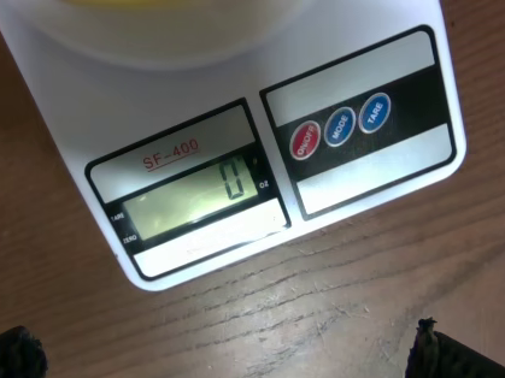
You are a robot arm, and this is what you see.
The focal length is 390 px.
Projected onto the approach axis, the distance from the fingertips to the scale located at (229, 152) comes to 3 inches.
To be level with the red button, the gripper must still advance 3 inches.
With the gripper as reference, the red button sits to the right.
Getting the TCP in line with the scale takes 0 inches right and 1 inch up.
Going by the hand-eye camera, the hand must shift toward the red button up.
